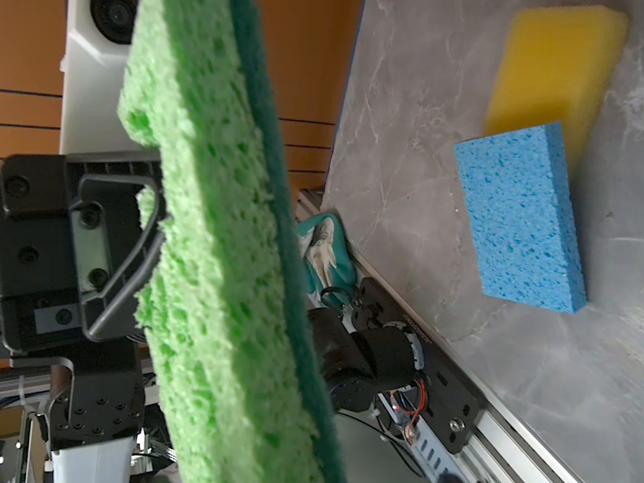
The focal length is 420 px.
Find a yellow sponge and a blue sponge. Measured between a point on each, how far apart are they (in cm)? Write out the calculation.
Yellow sponge: pixel (562, 51), depth ≈ 27.2 cm
Blue sponge: pixel (513, 169), depth ≈ 28.5 cm
Offset across the image ≈ 7.4 cm
Depth offset = 28.5 − 27.2 = 1.3 cm
Distance = √(offset across the image² + depth offset²) = √(7.4² + 1.3²) = 7.5 cm
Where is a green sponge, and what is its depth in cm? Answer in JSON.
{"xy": [249, 412], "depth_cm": 7.5}
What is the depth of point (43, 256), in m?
0.15
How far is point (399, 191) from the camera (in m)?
0.46
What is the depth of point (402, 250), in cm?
46.1
